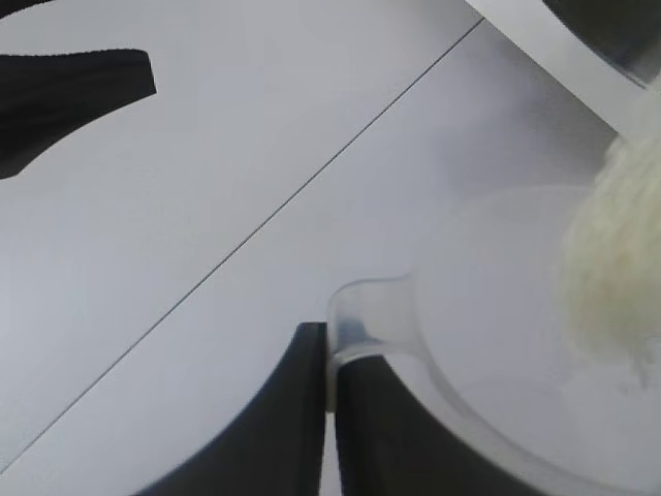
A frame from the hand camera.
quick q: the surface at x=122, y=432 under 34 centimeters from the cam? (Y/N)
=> N.
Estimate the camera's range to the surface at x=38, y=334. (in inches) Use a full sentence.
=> Measured from the camera, the surface at x=38, y=334 is 19.6 inches away.
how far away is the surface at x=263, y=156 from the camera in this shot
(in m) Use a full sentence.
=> The surface at x=263, y=156 appears at a camera distance of 0.508 meters.
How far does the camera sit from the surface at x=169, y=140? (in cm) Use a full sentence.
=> From the viewpoint of this photo, the surface at x=169, y=140 is 52.3 centimeters away.
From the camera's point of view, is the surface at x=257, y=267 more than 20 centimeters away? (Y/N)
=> Y.
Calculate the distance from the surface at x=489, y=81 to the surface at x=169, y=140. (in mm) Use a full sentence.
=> The actual distance between the surface at x=489, y=81 and the surface at x=169, y=140 is close to 308 millimeters.
